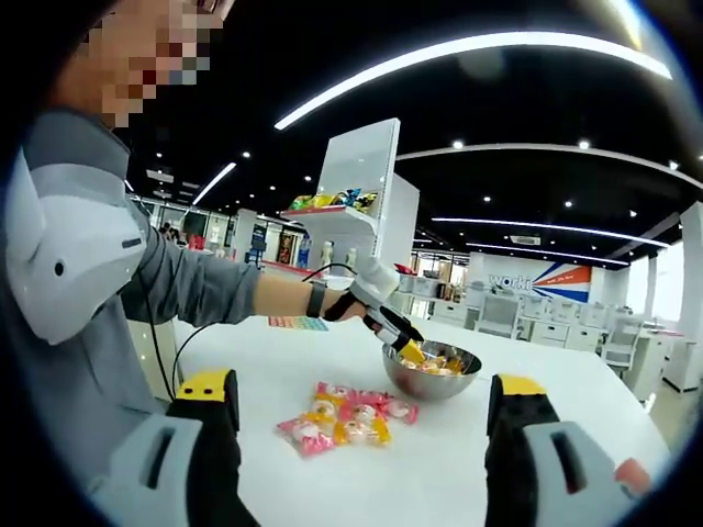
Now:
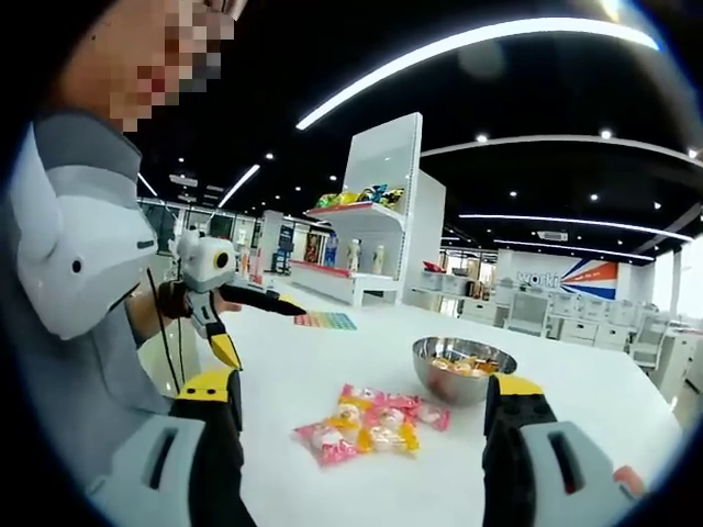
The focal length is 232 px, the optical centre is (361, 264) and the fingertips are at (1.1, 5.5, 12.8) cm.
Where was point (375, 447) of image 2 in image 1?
[350, 439]
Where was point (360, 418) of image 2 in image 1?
[335, 413]
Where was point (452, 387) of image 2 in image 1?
[419, 384]
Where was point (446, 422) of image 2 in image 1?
[414, 416]
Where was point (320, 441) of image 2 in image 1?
[300, 434]
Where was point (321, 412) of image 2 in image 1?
[298, 408]
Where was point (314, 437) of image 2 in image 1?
[294, 431]
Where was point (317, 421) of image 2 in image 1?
[296, 417]
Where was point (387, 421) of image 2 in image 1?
[360, 415]
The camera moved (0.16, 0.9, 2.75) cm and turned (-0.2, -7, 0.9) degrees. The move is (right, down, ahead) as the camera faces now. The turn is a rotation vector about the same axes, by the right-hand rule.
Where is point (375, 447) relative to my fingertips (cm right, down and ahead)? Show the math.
In image 1: (350, 439)
Lens distortion: too large to triangulate
Depth by eye ≈ 21.6 cm
Right of the camera ≈ 1.6 cm
Down from the camera ≈ 22.1 cm
Offset = (right, down, depth) − fingertips = (1.6, 22.1, 21.6) − (1.1, 5.5, 12.8) = (0.5, 16.6, 8.8) cm
Between the fingers? no
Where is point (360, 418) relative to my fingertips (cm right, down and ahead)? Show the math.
In image 1: (335, 413)
Lens distortion: too large to triangulate
Depth by eye ≈ 26.8 cm
Right of the camera ≈ -0.1 cm
Down from the camera ≈ 21.2 cm
Offset = (right, down, depth) − fingertips = (-0.1, 21.2, 26.8) − (1.1, 5.5, 12.8) = (-1.2, 15.7, 14.0) cm
Between the fingers? no
